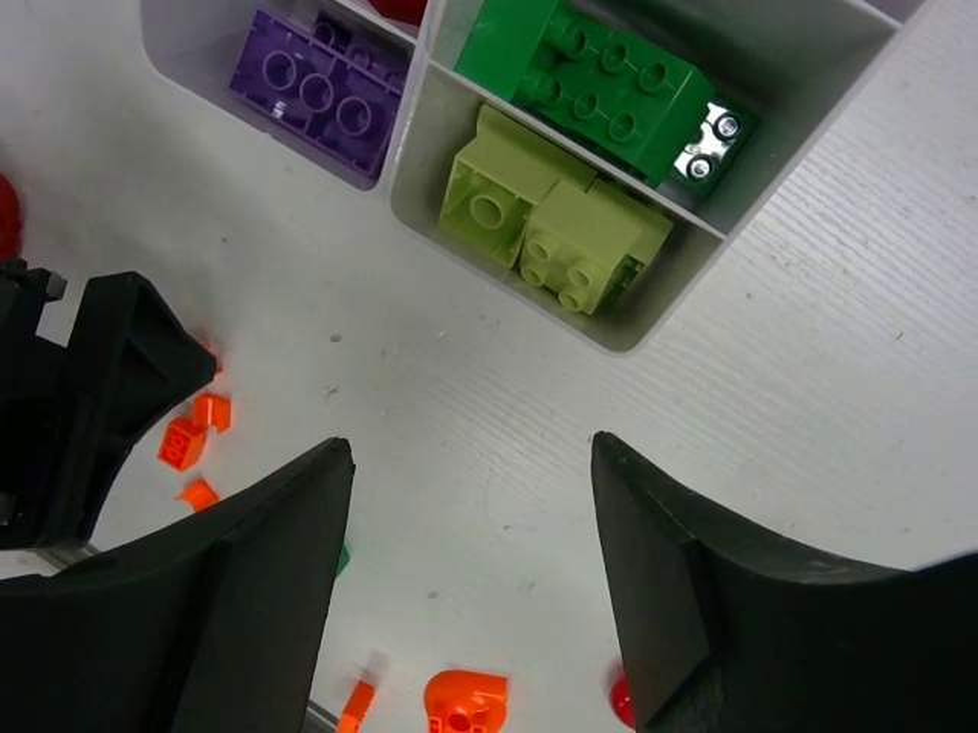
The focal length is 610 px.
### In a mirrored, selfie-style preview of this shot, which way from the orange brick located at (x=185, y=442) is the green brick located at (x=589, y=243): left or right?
left

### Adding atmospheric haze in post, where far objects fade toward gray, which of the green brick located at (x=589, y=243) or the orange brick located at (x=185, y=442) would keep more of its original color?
the green brick

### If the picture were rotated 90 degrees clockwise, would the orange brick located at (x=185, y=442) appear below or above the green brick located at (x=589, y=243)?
above

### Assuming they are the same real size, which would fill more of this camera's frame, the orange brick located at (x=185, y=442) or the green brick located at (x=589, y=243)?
the green brick

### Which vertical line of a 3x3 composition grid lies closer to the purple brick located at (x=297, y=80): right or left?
left

